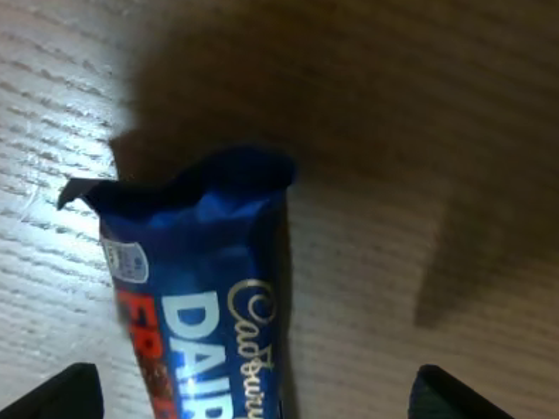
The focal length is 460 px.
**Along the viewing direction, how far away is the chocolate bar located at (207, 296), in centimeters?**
7.4 cm.

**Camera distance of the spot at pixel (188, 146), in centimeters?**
8.6 cm.

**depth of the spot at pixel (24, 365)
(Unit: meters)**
0.106 m.

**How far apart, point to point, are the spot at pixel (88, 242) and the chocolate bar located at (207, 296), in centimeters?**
3.5 cm.

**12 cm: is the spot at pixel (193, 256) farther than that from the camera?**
Nope.

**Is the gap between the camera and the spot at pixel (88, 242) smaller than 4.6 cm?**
Nope.

